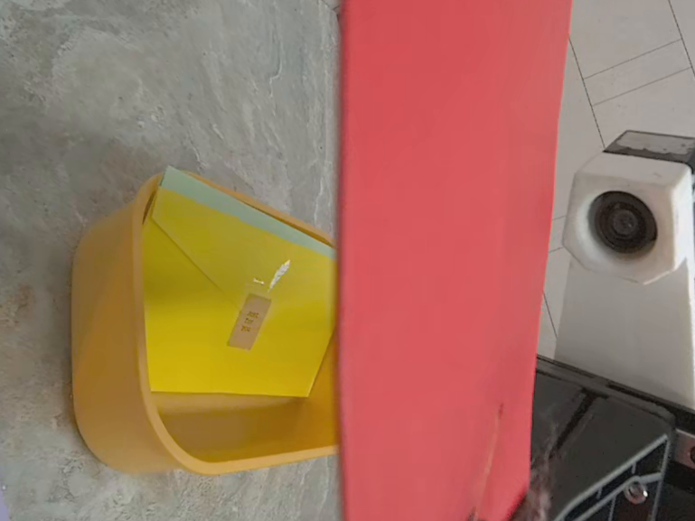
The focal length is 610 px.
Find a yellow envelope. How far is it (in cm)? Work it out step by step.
Pixel: (239, 277)
Edge pixels: (235, 393), (241, 201)
Size in the image = √((241 − 235)² + (393 − 201)²) = 192 px
Real size ≈ 13.4 cm
Distance from the camera = focal length × real size ÷ size in the image = 610 × 13.4 ÷ 192 = 42.6 cm
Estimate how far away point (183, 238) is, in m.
0.36
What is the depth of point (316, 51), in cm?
72.7
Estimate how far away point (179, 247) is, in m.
0.36
